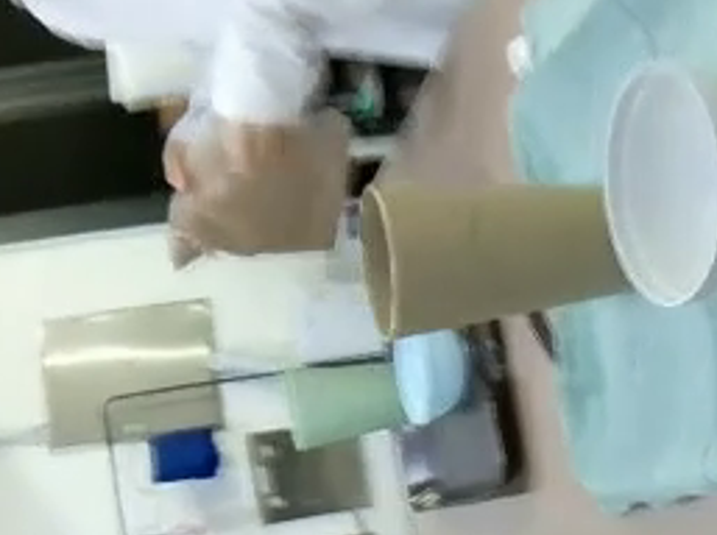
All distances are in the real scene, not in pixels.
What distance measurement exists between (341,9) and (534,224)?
43.6 cm

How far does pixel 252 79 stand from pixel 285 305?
3965 millimetres

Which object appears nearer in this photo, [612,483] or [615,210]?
[615,210]

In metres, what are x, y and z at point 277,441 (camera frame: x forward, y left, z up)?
(4.725, 0.390, -0.812)

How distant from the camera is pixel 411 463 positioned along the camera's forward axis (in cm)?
126.2

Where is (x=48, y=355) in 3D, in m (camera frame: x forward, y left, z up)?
(4.708, 1.493, -0.385)

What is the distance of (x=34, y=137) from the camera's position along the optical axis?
16.378ft

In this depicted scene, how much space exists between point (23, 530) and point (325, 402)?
3.907m

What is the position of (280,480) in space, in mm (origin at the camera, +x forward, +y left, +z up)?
(4684, 379, -992)

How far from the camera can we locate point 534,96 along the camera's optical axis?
0.691m

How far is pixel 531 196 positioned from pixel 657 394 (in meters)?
0.141

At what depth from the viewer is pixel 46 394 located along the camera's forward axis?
15.276 ft

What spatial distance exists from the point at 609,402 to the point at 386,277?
171mm

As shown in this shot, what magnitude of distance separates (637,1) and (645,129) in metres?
0.095

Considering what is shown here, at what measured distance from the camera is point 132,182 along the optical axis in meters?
4.972

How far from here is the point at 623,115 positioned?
49.1 centimetres

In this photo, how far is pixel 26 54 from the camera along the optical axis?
16.687 ft

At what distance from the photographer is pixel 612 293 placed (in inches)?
23.14

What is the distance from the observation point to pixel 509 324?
86.2 centimetres
